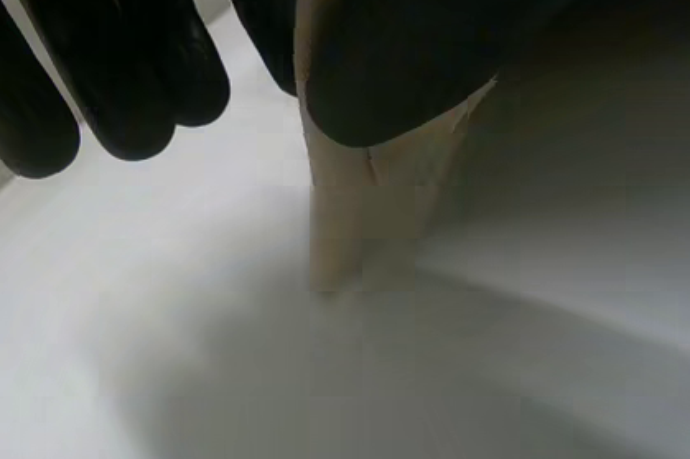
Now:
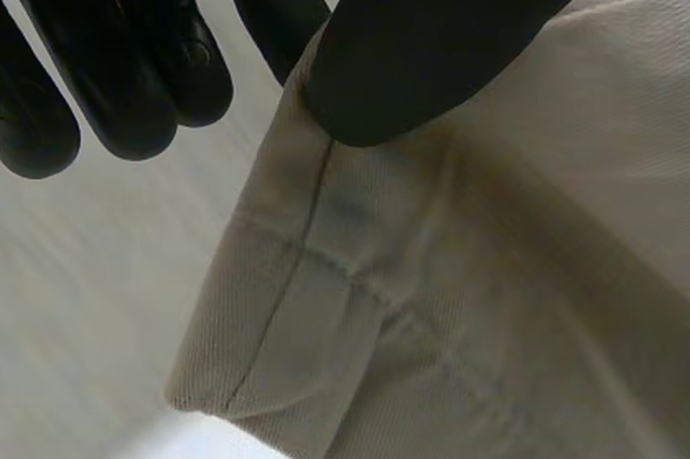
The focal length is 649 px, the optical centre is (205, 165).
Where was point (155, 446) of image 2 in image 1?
out of view
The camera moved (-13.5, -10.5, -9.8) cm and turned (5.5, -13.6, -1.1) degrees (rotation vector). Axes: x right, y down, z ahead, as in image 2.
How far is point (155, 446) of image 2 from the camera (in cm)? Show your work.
In image 1: out of view, so can't triangulate
Estimated depth ≈ 66.5 cm
